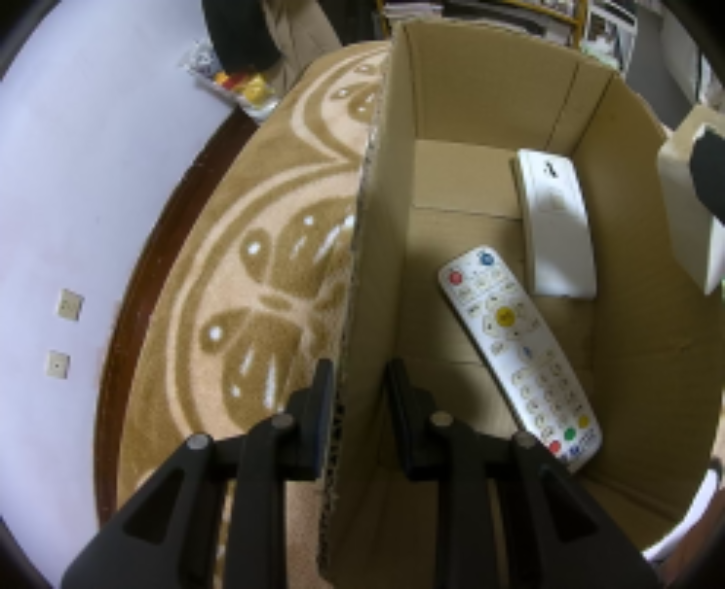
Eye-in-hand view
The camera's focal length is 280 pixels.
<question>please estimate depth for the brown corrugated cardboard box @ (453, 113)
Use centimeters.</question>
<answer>16.2 cm</answer>
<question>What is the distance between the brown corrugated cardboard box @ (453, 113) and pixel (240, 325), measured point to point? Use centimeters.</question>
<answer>22.6 cm</answer>
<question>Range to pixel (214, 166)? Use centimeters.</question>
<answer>92.2 cm</answer>
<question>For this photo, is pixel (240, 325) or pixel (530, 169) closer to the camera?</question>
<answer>pixel (530, 169)</answer>
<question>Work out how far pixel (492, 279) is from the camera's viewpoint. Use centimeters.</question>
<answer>14.6 cm</answer>
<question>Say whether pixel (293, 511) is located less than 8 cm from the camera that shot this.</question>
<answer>nope</answer>
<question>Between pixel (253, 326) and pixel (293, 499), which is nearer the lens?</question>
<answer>pixel (293, 499)</answer>
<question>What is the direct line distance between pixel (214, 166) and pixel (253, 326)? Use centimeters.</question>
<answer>103.1 cm</answer>
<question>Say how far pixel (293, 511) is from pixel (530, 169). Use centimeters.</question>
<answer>28.6 cm</answer>
